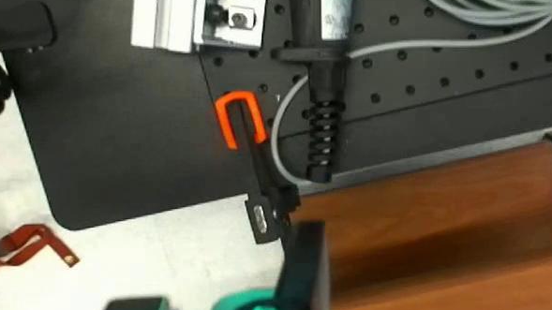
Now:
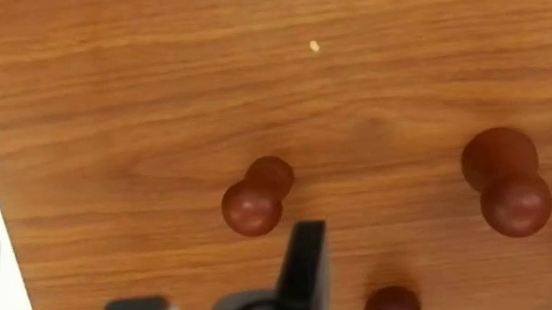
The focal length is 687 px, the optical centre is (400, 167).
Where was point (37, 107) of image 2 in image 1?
out of view
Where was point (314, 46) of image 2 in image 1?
out of view
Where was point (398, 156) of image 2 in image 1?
out of view
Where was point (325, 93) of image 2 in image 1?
out of view
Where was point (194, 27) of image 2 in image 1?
out of view
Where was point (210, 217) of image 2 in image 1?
out of view
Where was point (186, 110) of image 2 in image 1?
out of view
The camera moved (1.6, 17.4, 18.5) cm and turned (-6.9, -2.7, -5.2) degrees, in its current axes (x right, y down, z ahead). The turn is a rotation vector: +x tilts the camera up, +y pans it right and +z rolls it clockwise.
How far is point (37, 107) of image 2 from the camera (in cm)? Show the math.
Match in image 1: out of view, so can't triangulate
Depth ~ 36.4 cm
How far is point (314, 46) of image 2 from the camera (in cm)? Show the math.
Match in image 1: out of view, so can't triangulate
Depth ~ 34.8 cm
